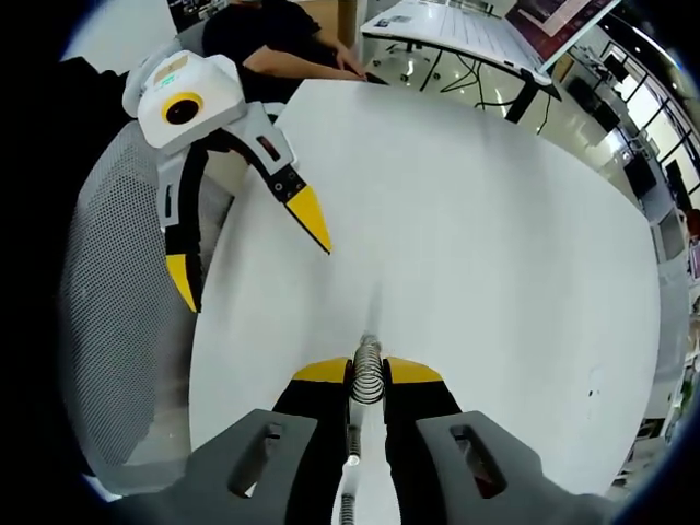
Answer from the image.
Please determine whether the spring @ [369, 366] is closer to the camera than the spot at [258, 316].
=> yes
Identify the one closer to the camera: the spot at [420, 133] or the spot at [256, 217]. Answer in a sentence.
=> For the spot at [420, 133] versus the spot at [256, 217], closer to the camera is the spot at [256, 217].
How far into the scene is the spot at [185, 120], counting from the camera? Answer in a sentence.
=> The spot at [185, 120] lies at roughly 8.9 cm from the camera.
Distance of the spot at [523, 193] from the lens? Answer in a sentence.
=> The distance between the camera and the spot at [523, 193] comes out to 27.5 cm.
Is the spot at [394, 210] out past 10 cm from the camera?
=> yes
